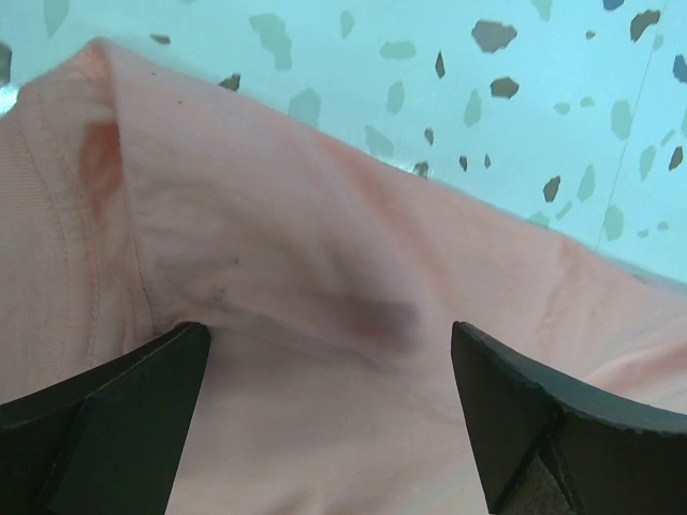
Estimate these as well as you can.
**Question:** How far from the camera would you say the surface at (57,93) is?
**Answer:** Around 0.123 m.

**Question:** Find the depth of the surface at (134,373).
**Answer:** It's about 0.097 m away.

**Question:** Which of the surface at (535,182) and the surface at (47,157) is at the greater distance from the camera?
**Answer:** The surface at (535,182), it's more distant.

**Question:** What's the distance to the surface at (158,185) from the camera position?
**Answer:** Its depth is about 0.137 m.

